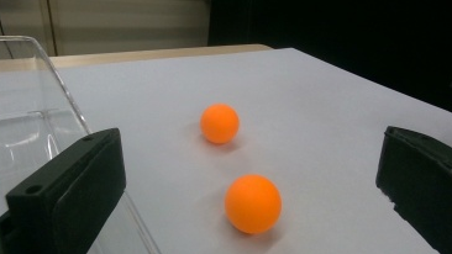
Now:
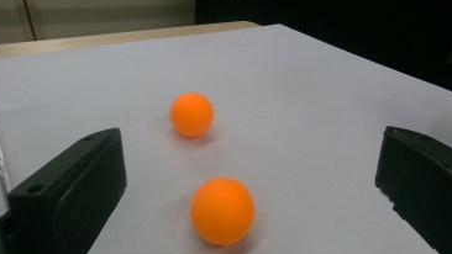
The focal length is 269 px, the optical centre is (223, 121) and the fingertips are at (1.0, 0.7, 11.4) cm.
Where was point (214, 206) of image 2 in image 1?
[248, 197]
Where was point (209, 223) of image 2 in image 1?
[242, 214]
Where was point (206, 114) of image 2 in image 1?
[233, 123]
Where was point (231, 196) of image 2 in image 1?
[262, 190]
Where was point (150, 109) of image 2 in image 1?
[179, 118]
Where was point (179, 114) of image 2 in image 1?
[209, 122]
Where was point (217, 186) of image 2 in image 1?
[250, 182]
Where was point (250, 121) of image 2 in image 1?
[270, 132]
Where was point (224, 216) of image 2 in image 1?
[256, 206]
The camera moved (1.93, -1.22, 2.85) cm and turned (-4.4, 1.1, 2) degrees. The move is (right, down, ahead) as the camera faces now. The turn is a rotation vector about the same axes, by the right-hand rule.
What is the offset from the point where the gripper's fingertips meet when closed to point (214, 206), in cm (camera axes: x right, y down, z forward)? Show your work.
Same point in image 1: (248, 197)
Lens distortion: small
Without the rotation = (248, 197) rotated by (4.4, -1.1, -2) degrees = (245, 174)
Parallax in y = 174 - 206 = -32 px
Pixels from centre = 174 - 121 = 53 px
Depth = (focal length · move down - pixels from centre · move ahead) / parallax = (269 · (-1.22) - 53 · 2.85) / (-32) = (-328.18 - 151.05) / (-32) = -479.23 / (-32) = 15.0 cm
Right of the camera = (x - centre x) · depth / focal length = (214 - 223) · 15.0 / 269 = -0.5 cm
Down from the camera = (y - centre y) · depth / focal length = (206 - 121) · 15.0 / 269 = 4.7 cm
From the fingertips = (right, down, depth) - fingertips = (-0.5, 4.7, 15.0) - (1.0, 0.7, 11.4) = (-1.5, 4.0, 3.6) cm
Would the fingertips close on that exact spot? no
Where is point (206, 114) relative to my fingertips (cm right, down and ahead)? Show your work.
Same point in image 1: (233, 123)
Lens distortion: small
Without the rotation = (233, 123) rotated by (4.4, -1.1, -2) degrees = (228, 102)
Parallax in x = 228 - 206 = 22 px
Pixels from centre = 228 - 223 = 5 px
Depth = (focal length · move right - pixels from centre · move ahead) / parallax = (269 · 1.93 - 5 · 2.85) / 22 = (519.17 - 14.25) / 22 = 504.92 / 22 = 23.0 cm
Right of the camera = (x - centre x) · depth / focal length = (206 - 223) · 23.0 / 269 = -1.5 cm
Down from the camera = (y - centre y) · depth / focal length = (114 - 121) · 23.0 / 269 = -0.6 cm
From the fingertips = (right, down, depth) - fingertips = (-1.5, -0.6, 23.0) - (1.0, 0.7, 11.4) = (-2.5, -1.3, 11.6) cm
Would the fingertips close on that exact spot? no
